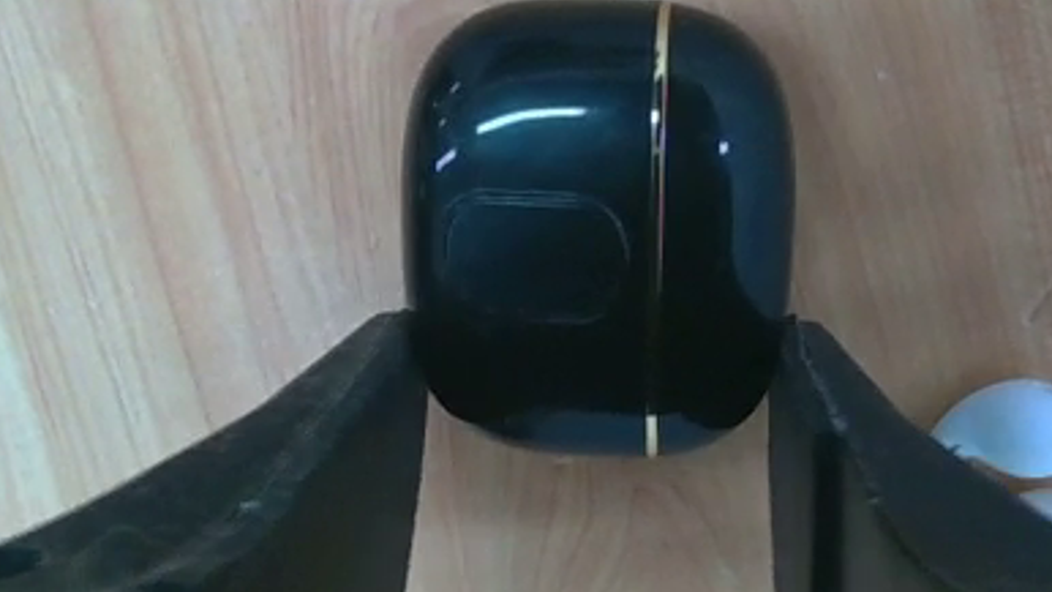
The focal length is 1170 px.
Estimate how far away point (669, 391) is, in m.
0.13
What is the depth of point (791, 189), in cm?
13.4
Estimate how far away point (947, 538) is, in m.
0.08
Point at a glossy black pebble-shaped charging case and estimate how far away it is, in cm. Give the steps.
Pixel: (600, 175)
Endpoints: (598, 1), (598, 451)
Size in the image = 451 - 1 = 450 px
Real size: about 5.1 cm
Depth = focal length * real size / size in the image = 1170 * 5.1 / 450 = 13.3 cm
